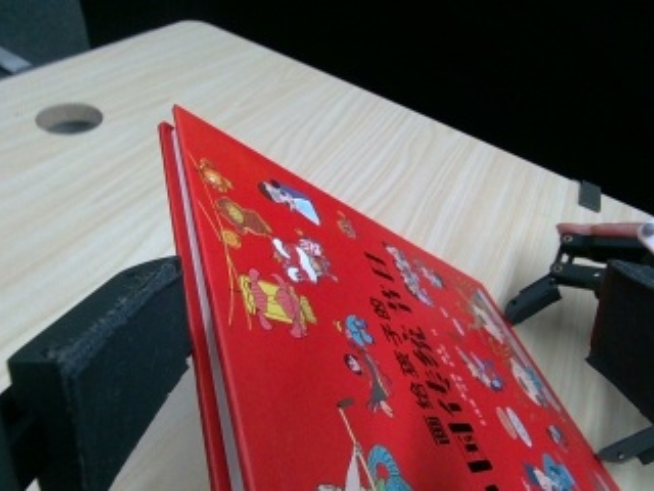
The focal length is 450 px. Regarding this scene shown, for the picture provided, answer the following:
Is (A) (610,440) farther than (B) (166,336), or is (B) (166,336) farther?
(A) (610,440)

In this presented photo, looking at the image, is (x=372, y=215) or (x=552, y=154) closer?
(x=372, y=215)

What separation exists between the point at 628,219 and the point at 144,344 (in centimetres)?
46.6

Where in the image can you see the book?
[379, 359]

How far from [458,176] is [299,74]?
22.2 centimetres

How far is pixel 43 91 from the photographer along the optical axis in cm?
40.7

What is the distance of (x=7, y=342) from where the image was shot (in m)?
0.245

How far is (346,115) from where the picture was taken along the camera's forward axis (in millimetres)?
462

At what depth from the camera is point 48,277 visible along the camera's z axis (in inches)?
10.87

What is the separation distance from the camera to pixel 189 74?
468mm

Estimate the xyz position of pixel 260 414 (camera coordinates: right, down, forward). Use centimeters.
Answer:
(-1.2, 2.9, 7.8)

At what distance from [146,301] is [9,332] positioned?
0.227 meters

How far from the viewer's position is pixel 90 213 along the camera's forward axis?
0.316m

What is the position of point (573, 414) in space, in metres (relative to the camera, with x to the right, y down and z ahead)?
(0.151, 0.103, 0.262)

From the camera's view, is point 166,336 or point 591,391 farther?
point 591,391

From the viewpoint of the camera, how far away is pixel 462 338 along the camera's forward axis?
205 mm

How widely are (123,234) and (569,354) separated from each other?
31.4cm

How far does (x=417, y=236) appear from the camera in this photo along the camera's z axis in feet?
1.157
